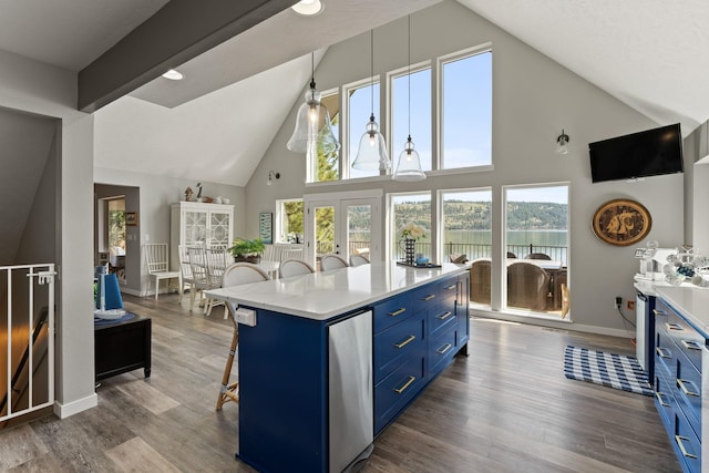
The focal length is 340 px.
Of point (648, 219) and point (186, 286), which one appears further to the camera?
point (186, 286)

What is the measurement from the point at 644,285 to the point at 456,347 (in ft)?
5.26

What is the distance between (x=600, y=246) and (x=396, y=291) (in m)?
3.45

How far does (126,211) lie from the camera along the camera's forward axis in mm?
6582

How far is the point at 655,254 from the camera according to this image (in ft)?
10.4

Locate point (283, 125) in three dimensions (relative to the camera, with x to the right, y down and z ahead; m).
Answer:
(-1.57, -2.44, 7.48)

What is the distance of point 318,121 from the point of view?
8.05ft

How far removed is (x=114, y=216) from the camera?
8.10 meters

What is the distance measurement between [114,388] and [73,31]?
2.52 meters

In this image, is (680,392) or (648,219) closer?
(680,392)

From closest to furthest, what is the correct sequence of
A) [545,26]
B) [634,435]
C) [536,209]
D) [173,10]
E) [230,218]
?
[173,10]
[634,435]
[545,26]
[536,209]
[230,218]

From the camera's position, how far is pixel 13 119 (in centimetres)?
237

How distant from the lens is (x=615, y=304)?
4.04m

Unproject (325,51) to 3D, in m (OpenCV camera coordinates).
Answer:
(-0.58, -3.65, 6.70)

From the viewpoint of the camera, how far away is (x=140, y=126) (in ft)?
18.2

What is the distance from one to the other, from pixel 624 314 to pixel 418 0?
4.30 metres

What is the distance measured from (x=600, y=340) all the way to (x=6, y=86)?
564 centimetres

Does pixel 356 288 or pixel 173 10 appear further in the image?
pixel 356 288

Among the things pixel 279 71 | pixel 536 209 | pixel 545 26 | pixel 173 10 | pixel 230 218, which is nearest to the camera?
pixel 173 10

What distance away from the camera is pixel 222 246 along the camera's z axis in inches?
289

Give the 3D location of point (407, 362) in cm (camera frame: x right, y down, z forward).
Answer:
(34, 82, 221)

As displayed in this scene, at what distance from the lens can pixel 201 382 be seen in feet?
9.16

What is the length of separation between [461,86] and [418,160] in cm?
259
